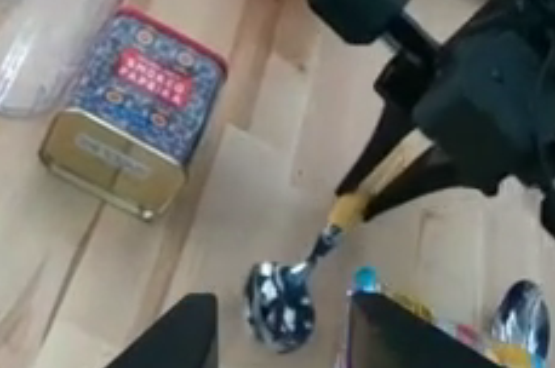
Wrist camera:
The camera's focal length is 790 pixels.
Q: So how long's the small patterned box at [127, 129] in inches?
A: 3.5 in
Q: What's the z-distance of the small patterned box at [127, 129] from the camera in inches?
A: 13.7 in
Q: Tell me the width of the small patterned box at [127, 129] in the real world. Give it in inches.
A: 2.3 in
